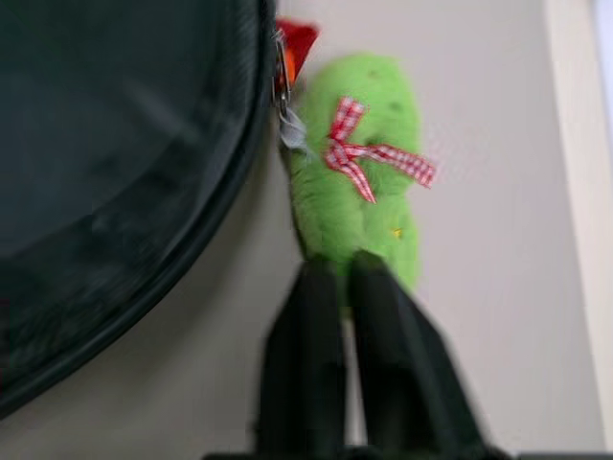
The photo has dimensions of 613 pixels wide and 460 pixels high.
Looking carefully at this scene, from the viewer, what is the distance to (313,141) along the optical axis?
0.11 m

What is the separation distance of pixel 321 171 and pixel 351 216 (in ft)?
0.05

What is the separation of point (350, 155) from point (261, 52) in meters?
0.04

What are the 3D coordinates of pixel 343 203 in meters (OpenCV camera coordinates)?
(0.012, -0.008, 0.111)

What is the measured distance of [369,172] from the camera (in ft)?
0.40

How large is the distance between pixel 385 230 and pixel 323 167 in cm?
2.9

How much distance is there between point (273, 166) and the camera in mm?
131

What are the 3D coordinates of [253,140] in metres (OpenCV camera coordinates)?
(-0.013, -0.025, 0.104)

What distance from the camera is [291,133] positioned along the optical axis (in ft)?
0.37

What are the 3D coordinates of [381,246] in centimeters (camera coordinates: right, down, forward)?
(2.5, 0.5, 11.8)

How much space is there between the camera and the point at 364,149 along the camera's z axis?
0.387 ft

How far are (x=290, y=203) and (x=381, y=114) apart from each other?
4.3cm

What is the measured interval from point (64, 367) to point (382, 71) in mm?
123

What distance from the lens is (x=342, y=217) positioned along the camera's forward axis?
10.9cm

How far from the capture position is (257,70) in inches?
4.63

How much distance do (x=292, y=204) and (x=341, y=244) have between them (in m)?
0.04

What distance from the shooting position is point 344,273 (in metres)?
0.10

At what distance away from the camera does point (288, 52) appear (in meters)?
0.11
